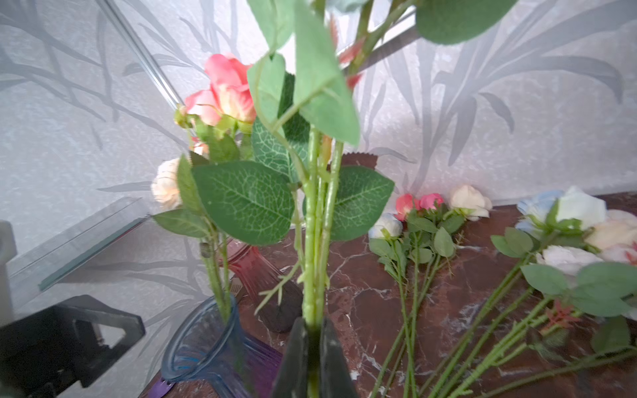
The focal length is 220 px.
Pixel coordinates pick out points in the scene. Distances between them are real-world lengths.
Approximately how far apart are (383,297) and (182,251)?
65.6 cm

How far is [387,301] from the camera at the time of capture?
43.0 cm

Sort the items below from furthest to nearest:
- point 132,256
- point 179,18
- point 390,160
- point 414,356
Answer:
point 132,256, point 179,18, point 390,160, point 414,356

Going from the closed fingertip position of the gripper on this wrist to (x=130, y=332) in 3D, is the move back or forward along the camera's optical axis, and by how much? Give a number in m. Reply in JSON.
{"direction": "forward", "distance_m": 0.074}

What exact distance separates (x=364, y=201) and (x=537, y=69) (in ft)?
1.594

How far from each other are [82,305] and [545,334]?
477 mm

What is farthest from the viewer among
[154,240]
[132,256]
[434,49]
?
[154,240]

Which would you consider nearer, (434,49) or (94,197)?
(434,49)

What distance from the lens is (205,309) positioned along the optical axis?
1.026 ft

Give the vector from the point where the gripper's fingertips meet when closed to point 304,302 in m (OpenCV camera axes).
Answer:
(-0.001, -0.012, -0.005)

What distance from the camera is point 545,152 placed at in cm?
42.0

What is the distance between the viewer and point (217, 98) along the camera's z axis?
0.696 ft

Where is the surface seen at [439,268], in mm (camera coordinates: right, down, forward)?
(243, 119, 421)

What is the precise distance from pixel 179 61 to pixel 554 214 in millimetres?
946

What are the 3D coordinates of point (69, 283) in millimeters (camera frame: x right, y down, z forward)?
(-598, 193, 555)

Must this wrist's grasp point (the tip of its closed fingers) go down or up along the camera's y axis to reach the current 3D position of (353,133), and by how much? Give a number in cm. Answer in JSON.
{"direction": "up", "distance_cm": 6.9}

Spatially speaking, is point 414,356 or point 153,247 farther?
point 153,247

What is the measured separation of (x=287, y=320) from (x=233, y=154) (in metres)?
0.393

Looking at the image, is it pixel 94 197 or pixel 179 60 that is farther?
pixel 179 60

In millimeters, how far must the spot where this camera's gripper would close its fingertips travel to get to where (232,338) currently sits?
212

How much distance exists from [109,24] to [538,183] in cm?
119.3

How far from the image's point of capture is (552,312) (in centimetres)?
27.3

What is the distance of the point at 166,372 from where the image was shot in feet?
0.797

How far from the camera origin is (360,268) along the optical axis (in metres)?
0.531

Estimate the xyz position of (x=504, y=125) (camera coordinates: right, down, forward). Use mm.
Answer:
(371, -134, 427)

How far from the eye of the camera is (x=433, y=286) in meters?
0.406

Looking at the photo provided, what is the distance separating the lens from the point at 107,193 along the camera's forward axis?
63.2 cm
